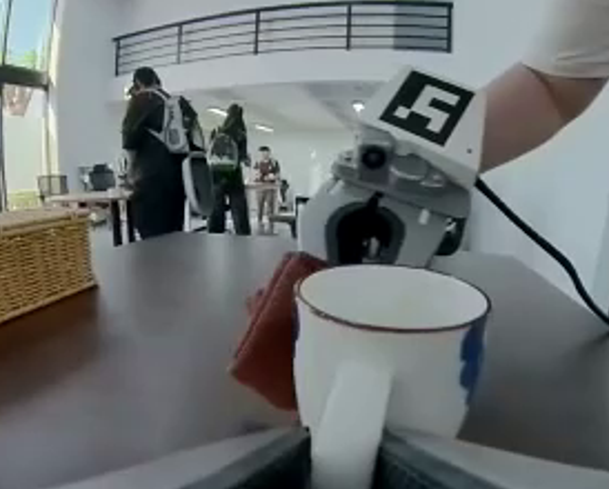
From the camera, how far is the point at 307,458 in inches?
3.38

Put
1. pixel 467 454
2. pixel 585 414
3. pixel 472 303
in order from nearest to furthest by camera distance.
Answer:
pixel 467 454 < pixel 472 303 < pixel 585 414

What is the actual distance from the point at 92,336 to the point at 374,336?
0.280 m

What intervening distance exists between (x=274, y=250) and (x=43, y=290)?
40.3 centimetres

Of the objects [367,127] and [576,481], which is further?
[367,127]

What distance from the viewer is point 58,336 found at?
26.5 cm

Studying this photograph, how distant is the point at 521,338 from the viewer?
0.271 metres

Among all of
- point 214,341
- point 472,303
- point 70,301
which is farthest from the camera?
point 70,301

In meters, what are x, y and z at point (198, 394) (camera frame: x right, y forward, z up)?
(-0.071, 0.206, -0.099)

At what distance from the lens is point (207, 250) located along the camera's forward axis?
632 millimetres

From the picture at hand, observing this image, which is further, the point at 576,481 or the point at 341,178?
the point at 341,178

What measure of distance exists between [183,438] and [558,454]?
211 millimetres

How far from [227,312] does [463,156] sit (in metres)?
0.266

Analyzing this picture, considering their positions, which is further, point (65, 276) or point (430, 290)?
point (65, 276)

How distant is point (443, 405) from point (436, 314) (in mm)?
36

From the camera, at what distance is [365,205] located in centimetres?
20.6

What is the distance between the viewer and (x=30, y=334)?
10.34 inches

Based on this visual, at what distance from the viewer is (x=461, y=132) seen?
186mm

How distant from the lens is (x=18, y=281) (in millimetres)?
296

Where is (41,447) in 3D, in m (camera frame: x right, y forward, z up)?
(-0.148, 0.142, -0.110)

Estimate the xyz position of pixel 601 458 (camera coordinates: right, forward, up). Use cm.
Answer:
(16.3, 12.4, -11.8)

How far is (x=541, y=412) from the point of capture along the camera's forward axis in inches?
6.76

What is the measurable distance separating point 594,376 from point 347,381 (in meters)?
0.248
